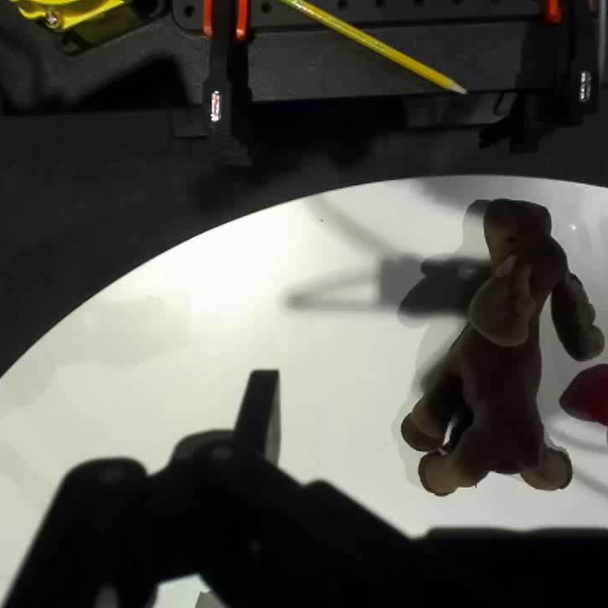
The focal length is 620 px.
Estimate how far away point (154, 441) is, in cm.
48.4
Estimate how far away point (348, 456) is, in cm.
48.4
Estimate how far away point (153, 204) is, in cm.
112.7
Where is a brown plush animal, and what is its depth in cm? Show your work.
Pixel: (487, 374)
Edge pixels: (479, 479), (546, 210)
Size in pixels = sqrt((546 - 479)^2 + (479 - 210)^2) = 277 px
Physical size: about 19.2 cm
Distance = focal length * physical size / size in pixels = 620 * 19.2 / 277 = 43.0 cm
